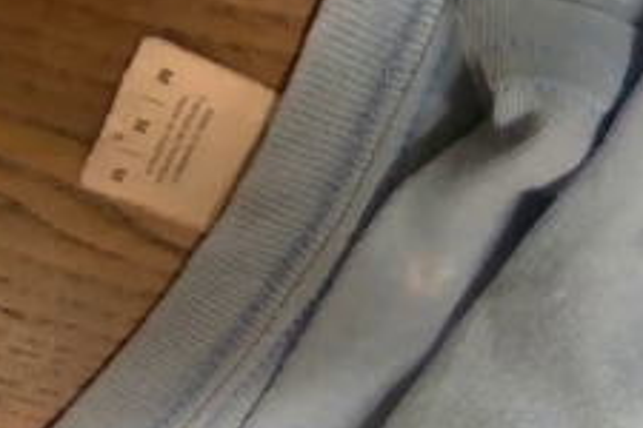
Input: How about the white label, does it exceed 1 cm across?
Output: Yes
